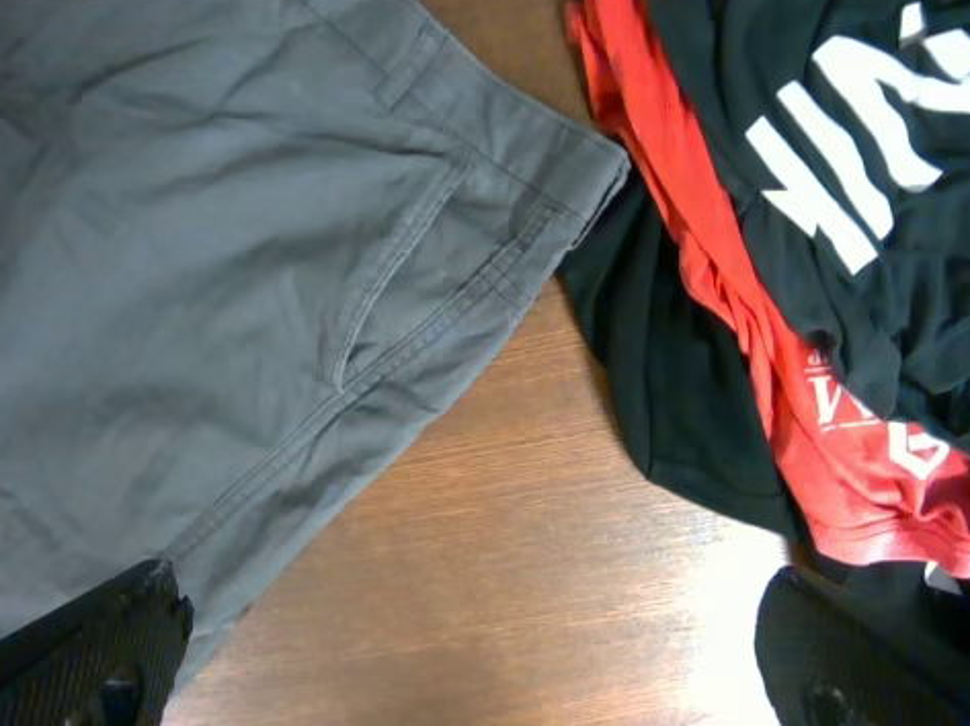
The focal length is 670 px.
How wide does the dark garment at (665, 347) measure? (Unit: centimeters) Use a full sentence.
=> The true width of the dark garment at (665, 347) is 6.4 cm.
